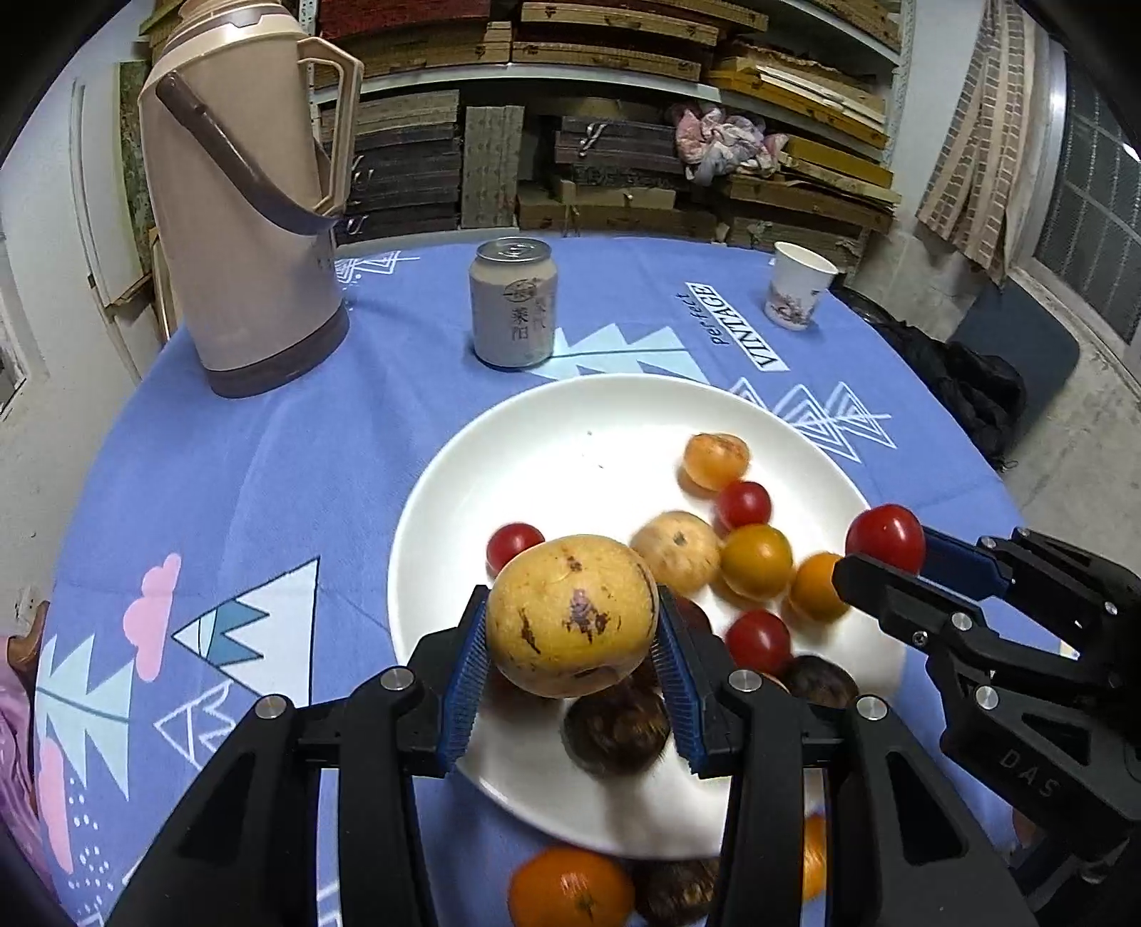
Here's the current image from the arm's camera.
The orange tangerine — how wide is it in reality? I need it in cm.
about 3.7 cm

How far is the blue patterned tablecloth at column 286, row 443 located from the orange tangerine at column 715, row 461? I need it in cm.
about 28.3 cm

